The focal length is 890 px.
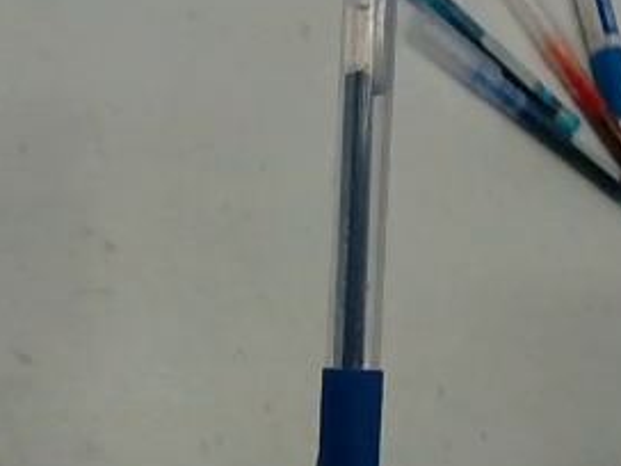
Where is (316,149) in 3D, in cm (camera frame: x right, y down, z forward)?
(0.3, -2.8, 31.1)

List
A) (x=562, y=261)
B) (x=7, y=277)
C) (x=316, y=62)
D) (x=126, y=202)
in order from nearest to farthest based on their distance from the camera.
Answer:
(x=7, y=277)
(x=126, y=202)
(x=316, y=62)
(x=562, y=261)

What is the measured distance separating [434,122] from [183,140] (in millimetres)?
105

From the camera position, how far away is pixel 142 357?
0.26 m

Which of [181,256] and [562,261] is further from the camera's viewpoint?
[562,261]

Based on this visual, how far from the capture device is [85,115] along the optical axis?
27.2cm

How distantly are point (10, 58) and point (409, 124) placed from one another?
14.0 centimetres

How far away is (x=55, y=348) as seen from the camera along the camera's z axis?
245mm

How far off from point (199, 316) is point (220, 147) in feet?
0.18

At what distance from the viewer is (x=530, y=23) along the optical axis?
394 millimetres

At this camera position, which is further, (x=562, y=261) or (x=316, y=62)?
(x=562, y=261)

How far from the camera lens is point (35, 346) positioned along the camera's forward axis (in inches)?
9.54

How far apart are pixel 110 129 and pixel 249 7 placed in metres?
0.07

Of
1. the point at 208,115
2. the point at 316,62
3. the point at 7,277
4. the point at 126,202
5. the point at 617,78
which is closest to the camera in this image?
the point at 7,277

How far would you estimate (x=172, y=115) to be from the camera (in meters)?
0.29

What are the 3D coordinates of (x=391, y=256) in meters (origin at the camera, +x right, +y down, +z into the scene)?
(0.029, 0.009, 0.314)

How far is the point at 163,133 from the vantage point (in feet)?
0.93

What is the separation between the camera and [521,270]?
0.34 meters

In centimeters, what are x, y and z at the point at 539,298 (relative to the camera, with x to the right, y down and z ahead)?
(9.1, 2.6, 34.6)

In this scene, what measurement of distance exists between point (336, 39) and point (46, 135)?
115 mm

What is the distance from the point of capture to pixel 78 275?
25.5cm
